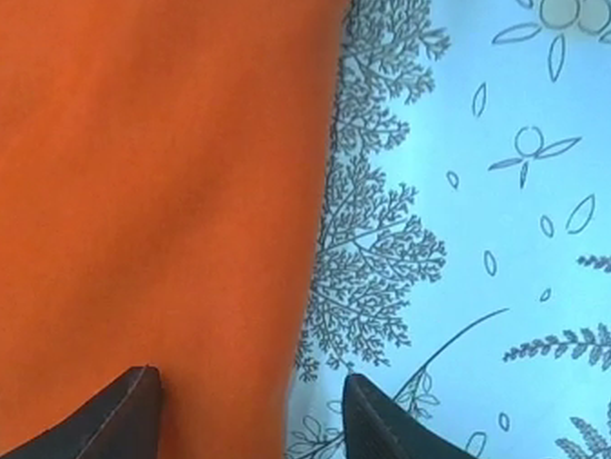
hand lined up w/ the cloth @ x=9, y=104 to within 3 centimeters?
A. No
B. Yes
A
